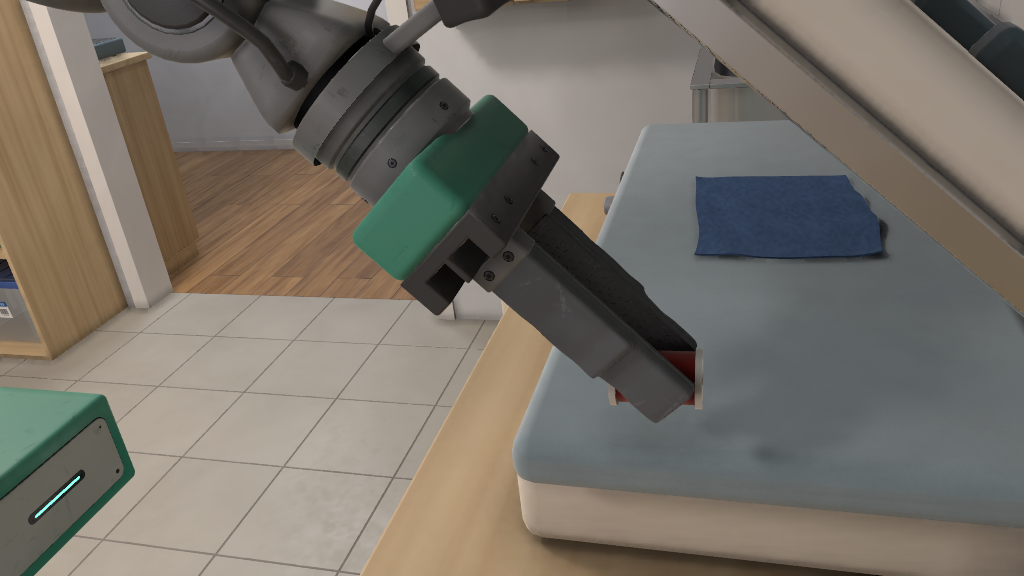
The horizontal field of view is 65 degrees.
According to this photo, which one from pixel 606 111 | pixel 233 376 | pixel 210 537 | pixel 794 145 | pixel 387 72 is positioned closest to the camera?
pixel 387 72

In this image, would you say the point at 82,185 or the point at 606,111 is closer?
the point at 606,111

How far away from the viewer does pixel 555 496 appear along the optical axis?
461 mm

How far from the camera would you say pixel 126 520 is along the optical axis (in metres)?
1.90

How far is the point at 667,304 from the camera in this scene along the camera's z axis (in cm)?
53.1

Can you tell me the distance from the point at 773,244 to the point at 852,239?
5.6 cm

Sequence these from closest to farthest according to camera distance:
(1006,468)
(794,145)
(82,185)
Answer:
1. (1006,468)
2. (794,145)
3. (82,185)

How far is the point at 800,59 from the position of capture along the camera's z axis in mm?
302

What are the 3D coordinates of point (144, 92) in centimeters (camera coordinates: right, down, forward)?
(-139.3, -74.1, 305.2)

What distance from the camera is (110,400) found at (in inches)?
94.40

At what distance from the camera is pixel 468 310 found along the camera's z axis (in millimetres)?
2606

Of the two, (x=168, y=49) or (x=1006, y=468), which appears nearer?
(x=168, y=49)

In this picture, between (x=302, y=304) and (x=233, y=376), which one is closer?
(x=233, y=376)

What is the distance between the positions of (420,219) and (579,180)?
6.661 ft

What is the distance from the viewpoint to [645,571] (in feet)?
1.51

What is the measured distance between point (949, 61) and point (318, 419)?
2.07m

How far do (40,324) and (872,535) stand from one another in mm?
2787

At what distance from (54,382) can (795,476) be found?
8.767 feet

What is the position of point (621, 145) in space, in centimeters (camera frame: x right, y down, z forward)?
(30.3, -39.4, 222.6)

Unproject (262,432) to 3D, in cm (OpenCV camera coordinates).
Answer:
(-67.1, 38.9, 216.7)

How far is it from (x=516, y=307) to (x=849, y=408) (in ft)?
0.63

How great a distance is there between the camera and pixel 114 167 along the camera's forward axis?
9.080 ft

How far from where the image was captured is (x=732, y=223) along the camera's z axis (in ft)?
2.08
